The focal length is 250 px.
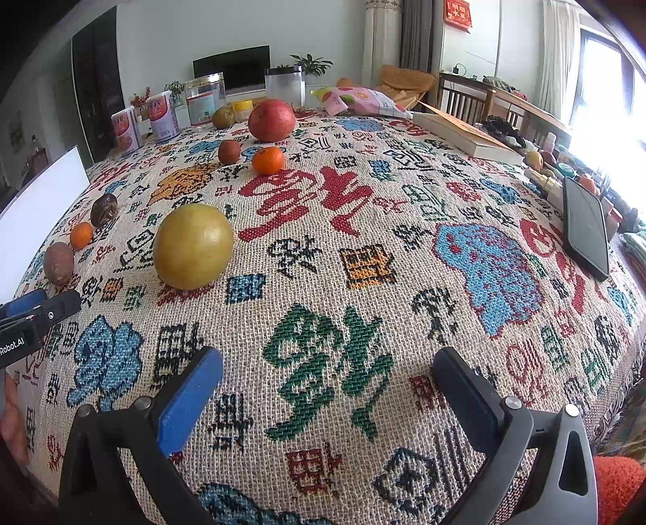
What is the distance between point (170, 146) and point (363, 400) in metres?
0.530

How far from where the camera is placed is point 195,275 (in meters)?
0.121

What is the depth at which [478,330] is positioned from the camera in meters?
0.120

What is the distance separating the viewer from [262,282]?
14.4 centimetres

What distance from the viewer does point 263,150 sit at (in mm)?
225

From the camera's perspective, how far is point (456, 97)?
1.494m

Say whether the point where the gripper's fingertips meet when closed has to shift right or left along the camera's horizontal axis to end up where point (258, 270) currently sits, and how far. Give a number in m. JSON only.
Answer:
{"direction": "left", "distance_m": 0.043}

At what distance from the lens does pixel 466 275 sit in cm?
14.7

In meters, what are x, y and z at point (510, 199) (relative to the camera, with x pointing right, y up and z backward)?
(0.218, 0.093, -0.225)

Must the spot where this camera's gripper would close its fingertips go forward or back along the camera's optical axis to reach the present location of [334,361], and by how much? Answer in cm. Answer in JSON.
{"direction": "back", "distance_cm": 1.8}

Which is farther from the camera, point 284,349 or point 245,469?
point 284,349

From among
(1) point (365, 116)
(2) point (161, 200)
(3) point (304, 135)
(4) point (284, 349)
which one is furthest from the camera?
(1) point (365, 116)

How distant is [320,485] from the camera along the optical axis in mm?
73

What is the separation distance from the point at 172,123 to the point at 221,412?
1.943ft

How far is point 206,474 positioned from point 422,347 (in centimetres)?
11.9

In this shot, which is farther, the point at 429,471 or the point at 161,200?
the point at 161,200

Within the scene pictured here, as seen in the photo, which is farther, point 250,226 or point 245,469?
point 250,226

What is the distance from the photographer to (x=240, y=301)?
13.5cm

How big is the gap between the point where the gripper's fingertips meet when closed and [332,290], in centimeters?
3.1

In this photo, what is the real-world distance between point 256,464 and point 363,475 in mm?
44

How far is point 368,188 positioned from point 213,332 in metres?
0.177

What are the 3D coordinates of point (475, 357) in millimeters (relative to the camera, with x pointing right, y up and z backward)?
(78, -42, -109)

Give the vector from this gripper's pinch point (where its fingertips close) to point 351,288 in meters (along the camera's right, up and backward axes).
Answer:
(0.013, 0.030, -0.010)

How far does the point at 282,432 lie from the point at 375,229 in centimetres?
14.3

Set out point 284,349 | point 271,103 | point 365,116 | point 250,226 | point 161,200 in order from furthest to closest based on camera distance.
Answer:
point 365,116, point 271,103, point 161,200, point 250,226, point 284,349

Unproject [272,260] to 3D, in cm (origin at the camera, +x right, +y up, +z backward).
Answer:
(-3.4, 1.1, -15.5)

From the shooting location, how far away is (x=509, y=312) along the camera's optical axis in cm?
12.6
